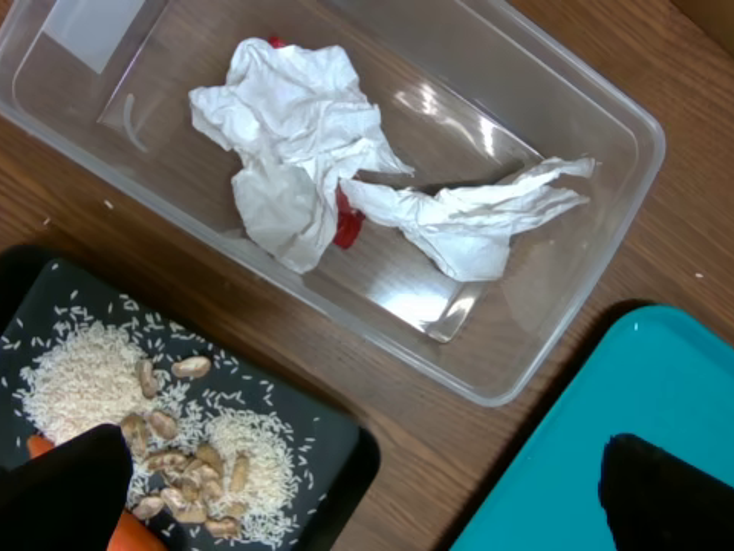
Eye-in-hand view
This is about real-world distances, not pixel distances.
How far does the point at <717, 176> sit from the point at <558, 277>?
approximately 15.3 cm

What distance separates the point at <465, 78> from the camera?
approximately 34.6 cm

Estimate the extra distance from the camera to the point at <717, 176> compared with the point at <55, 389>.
approximately 5.3 cm

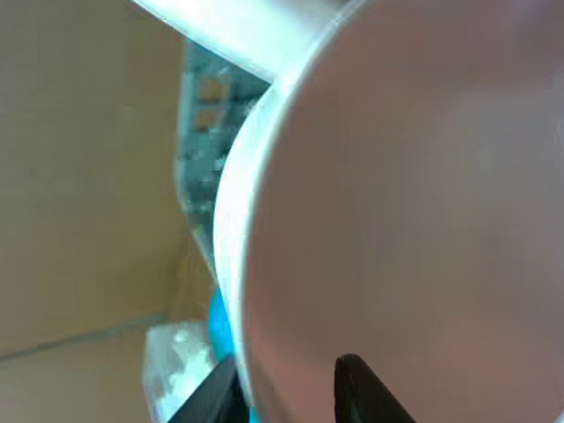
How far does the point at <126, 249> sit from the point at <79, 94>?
approximately 39.6 cm

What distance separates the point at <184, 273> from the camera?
approximately 93.2 cm

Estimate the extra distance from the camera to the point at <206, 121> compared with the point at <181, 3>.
approximately 30.5 cm

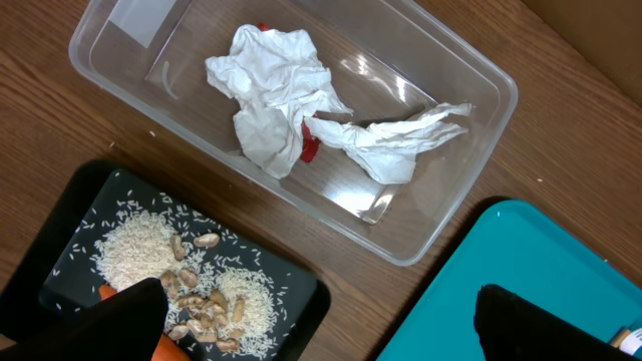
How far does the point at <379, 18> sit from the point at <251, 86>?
approximately 13.7 cm

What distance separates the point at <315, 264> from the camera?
approximately 36.4 cm

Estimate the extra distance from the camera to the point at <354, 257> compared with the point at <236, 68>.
approximately 6.9 cm

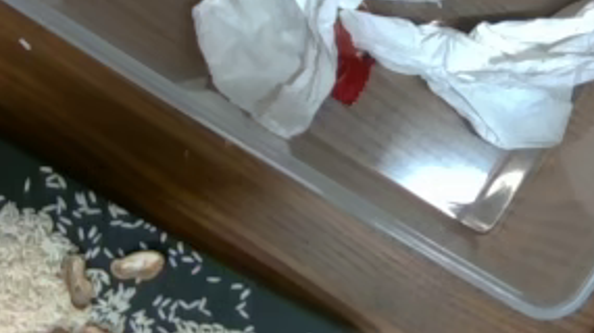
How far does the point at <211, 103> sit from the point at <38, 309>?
approximately 14.7 cm

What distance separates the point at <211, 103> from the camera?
approximately 29.9 cm

